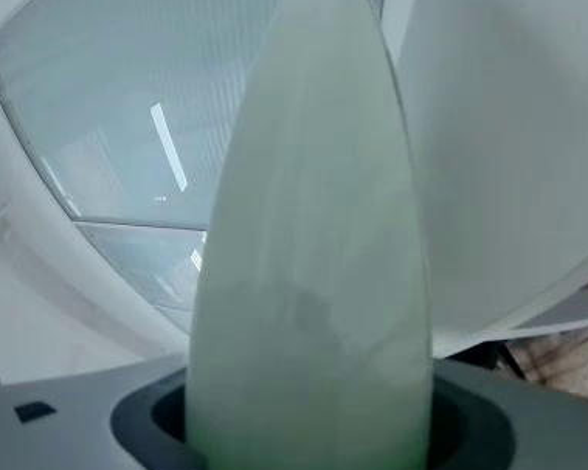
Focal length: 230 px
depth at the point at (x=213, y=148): 74.2cm
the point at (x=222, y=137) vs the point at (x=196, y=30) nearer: The point at (x=196, y=30)
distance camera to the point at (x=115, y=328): 267.4cm
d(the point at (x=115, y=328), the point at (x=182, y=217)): 285.8cm
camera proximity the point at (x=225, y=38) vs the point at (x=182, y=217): The point at (x=225, y=38)
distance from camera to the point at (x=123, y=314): 242.0cm
